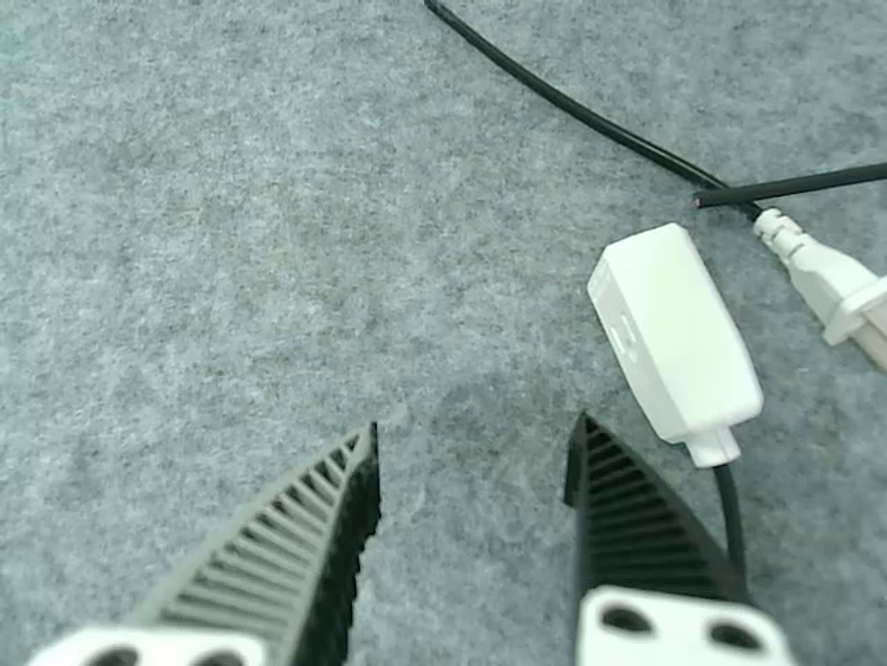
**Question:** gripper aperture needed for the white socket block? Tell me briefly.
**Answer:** Looks like 0.031 meters.

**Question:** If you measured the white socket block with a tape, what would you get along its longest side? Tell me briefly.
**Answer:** About 0.058 meters.

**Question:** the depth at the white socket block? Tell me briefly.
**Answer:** Maybe 0.144 meters.

